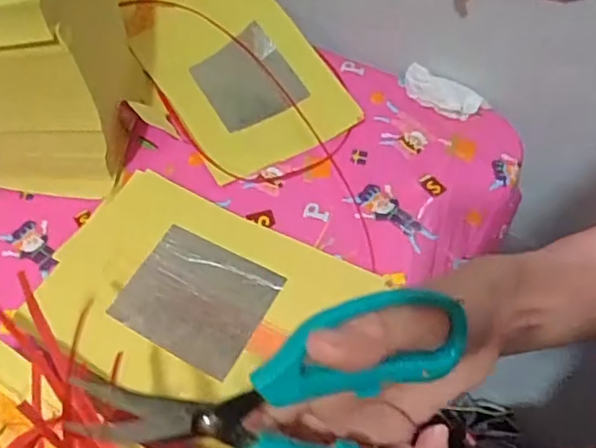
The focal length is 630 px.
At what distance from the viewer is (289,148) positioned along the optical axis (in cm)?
61.6

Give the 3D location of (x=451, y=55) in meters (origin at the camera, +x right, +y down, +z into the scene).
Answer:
(0.140, -0.156, 0.595)

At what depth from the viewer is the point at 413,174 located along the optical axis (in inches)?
22.65

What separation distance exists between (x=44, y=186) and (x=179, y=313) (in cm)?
20.4

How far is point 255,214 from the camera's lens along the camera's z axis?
552 millimetres

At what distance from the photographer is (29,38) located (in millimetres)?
437

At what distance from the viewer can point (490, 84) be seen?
1.962 ft

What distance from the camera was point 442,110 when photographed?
0.601m

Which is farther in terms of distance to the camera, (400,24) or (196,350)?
(400,24)

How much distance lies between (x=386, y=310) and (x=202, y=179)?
1.177ft

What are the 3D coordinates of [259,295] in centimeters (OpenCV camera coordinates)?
(-3.0, 5.2, 46.3)

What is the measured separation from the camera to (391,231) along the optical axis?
0.543 metres

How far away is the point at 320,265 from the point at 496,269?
7.05 inches

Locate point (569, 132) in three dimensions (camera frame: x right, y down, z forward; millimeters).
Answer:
(240, -82, 591)

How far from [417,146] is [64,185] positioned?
327 mm

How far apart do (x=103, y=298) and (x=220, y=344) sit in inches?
3.74

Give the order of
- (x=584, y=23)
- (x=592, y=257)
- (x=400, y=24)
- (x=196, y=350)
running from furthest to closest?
(x=400, y=24)
(x=584, y=23)
(x=196, y=350)
(x=592, y=257)

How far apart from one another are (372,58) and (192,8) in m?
0.200

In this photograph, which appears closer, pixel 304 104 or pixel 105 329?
pixel 105 329

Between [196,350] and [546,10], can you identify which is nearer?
[196,350]

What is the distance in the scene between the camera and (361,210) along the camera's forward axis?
55.3 centimetres

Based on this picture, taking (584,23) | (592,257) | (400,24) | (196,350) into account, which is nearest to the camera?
(592,257)

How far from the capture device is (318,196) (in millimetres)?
562
